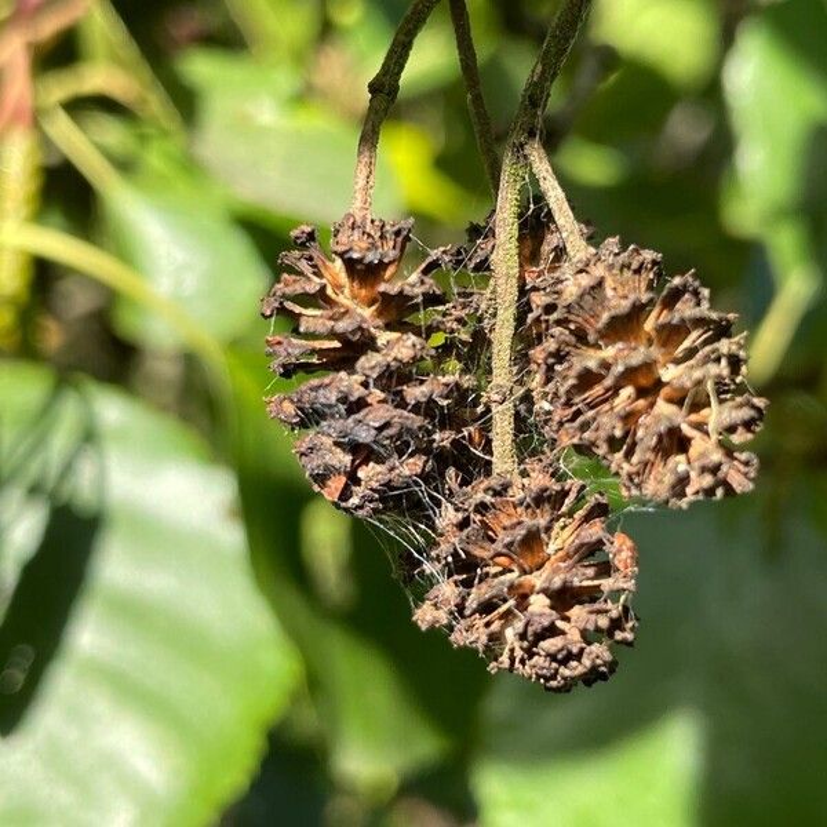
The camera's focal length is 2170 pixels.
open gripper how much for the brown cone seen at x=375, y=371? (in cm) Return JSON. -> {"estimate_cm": 1.2}
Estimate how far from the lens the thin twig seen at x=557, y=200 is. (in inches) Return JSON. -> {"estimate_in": 4.7}
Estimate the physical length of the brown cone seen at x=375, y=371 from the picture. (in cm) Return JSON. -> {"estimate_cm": 1.7}
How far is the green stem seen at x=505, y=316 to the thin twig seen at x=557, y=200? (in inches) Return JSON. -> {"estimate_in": 0.3}
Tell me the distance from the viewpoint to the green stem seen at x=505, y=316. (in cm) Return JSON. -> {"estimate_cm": 11.8}
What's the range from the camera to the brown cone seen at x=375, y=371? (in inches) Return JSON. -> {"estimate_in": 4.7}
